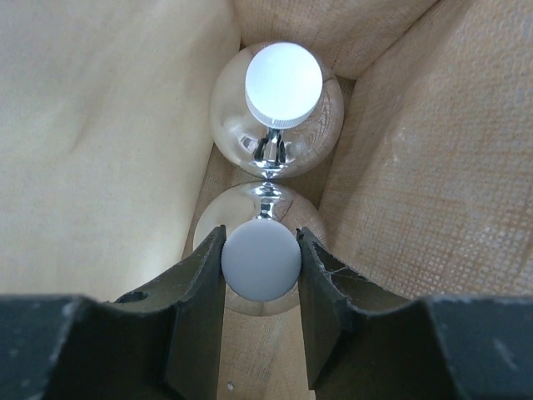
For a two-finger grasp, how wide is the round bottle located at x=276, y=107? Use meters.
Answer: Something like 0.073 metres.
depth from camera for the round bottle located at x=276, y=107
Use meters.
Answer: 0.123 metres from the camera.
